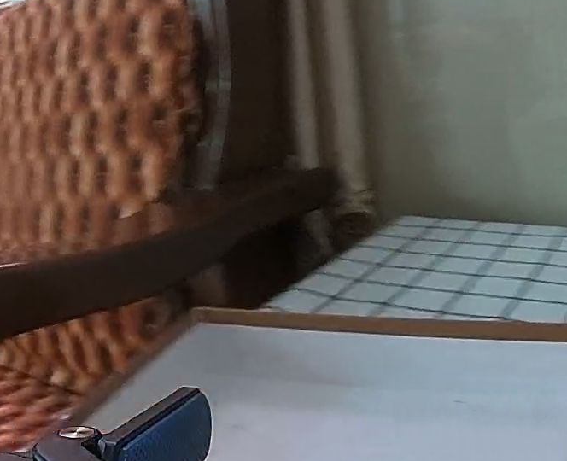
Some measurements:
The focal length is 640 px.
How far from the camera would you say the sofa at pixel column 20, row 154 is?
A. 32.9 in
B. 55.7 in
A
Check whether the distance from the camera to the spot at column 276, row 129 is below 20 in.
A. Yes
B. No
B
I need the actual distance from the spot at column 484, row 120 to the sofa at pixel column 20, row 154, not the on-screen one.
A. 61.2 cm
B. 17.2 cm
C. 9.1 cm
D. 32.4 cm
A
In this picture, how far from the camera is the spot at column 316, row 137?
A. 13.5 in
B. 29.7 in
B
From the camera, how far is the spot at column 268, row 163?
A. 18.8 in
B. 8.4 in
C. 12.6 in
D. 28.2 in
D
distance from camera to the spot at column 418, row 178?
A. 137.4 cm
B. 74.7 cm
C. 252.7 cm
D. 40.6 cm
B
